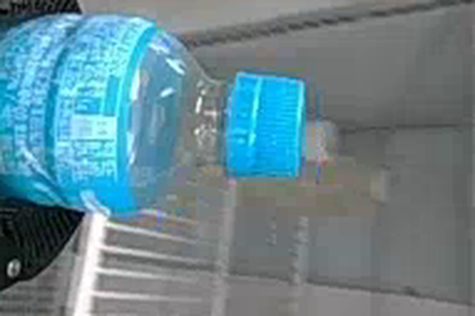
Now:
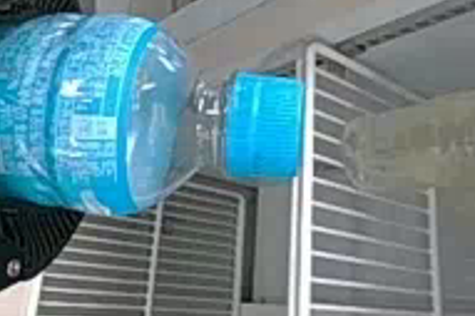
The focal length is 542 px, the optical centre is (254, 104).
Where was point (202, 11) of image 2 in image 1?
out of view
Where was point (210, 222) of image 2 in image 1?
hidden
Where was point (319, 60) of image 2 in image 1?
hidden
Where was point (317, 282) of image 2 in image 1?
[110, 250]
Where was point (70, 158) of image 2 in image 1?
moved
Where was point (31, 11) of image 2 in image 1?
on the gripper
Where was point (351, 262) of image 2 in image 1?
[148, 234]
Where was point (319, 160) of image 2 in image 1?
hidden
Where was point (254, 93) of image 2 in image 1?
moved
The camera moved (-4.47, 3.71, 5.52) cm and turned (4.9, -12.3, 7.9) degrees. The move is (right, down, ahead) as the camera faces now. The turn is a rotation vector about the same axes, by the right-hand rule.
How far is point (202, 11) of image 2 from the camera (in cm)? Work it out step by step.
Match in image 1: out of view, so can't triangulate
Depth ≈ 44.0 cm
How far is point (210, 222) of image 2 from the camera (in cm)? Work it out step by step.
Match in image 1: hidden, so can't triangulate
Depth ≈ 88.5 cm
